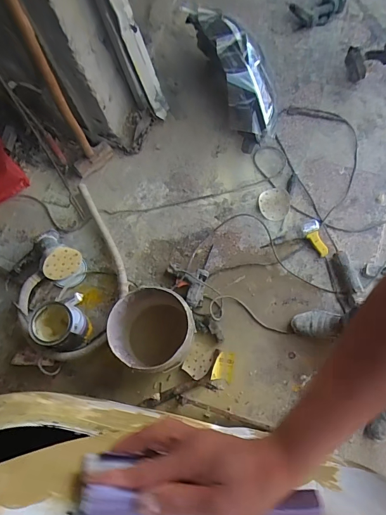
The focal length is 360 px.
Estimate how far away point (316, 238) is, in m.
1.42
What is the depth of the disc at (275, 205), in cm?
150.2
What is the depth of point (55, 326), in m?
1.23
